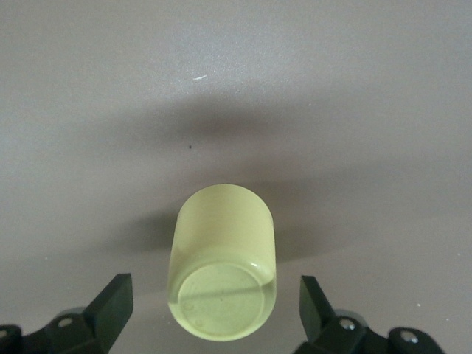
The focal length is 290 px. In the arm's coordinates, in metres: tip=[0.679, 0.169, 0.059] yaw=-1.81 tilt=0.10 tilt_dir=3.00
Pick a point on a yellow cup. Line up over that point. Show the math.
Yellow cup: at (222, 268)
Spot straight below the gripper: (219, 282)
Error right in the picture ≈ 0.003 m
Error up in the picture ≈ 0.022 m
Picture right, in the arm's axes = (cos(yaw), sin(yaw)) = (cos(-1.81), sin(-1.81)) = (-0.237, -0.972)
Picture up, in the arm's axes = (-sin(yaw), cos(yaw)) = (0.972, -0.237)
Move = error right × picture right + error up × picture up = 0.003 × (-0.237, -0.972) + 0.022 × (0.972, -0.237) = (0.021, -0.008) m
Target = tip + move = (0.679, 0.169) + (0.021, -0.008) = (0.700, 0.161) m
Distance to move = √(0.021² + (-0.008)²) = 0.022 m
Already lined up (within 0.02 m)? 0.022 ≥ 0.02, so no
